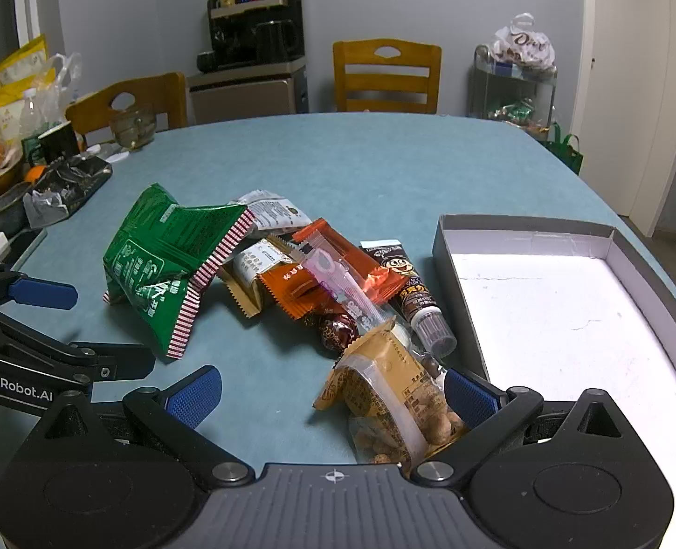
Compute the depth of the spot at pixel (176, 468) in camera coordinates. Around 0.051 meters.
What's nearer the camera in this picture, the spot at pixel (564, 240) or the spot at pixel (185, 39)? The spot at pixel (564, 240), it seems.
Tell me how far into the scene the spot at pixel (217, 217) sits, measured from the camera. About 0.232 meters.
What's the depth of the spot at pixel (293, 491) in this frame? Roughly 0.050 meters.
In this photo, does the spot at pixel (362, 216) lie less than 0.2 meters from the point the shot was taken from? nope
Taking 0.5 meters as the threshold, is the spot at pixel (546, 111) beyond it from the camera? yep
From the spot at pixel (185, 39), how far is the spot at pixel (362, 216)? roughly 1.575 meters
